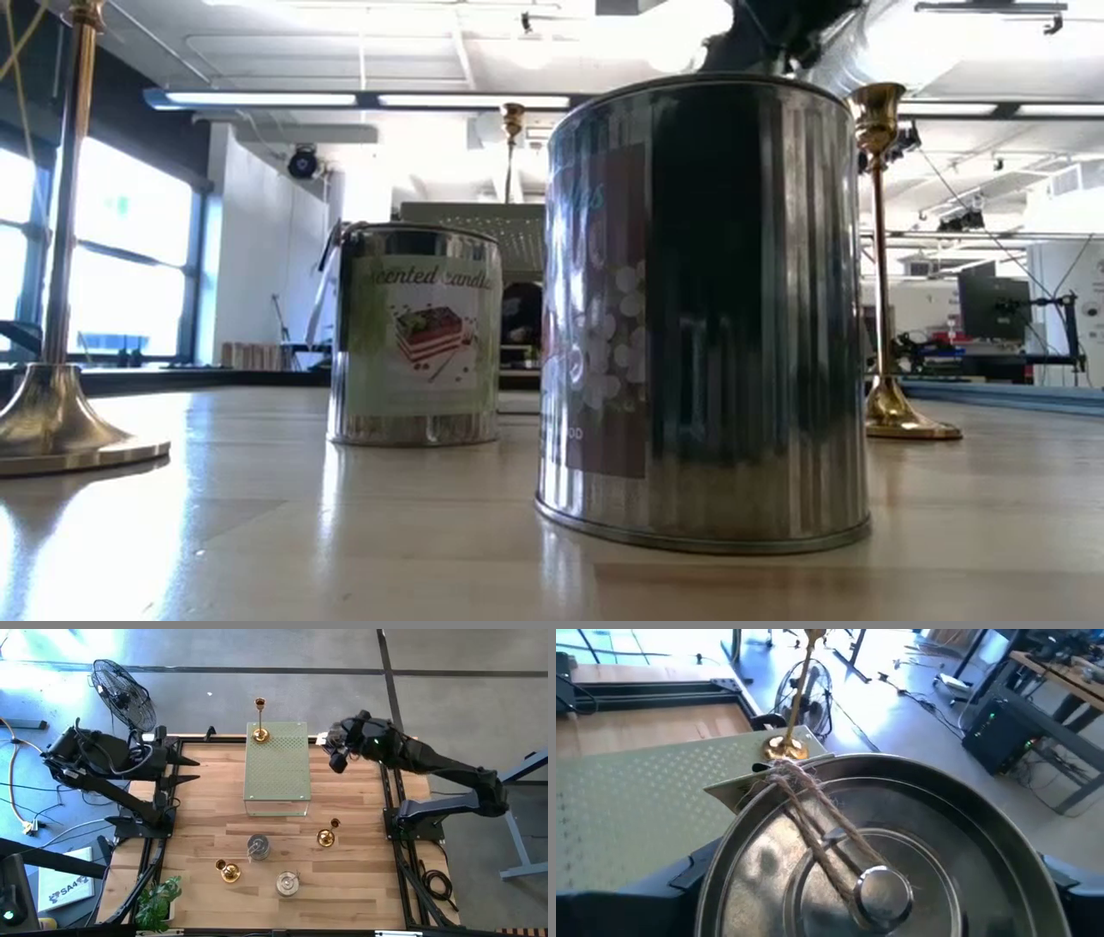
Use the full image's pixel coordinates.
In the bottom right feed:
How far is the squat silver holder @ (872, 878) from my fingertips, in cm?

Approximately 4.3 cm.

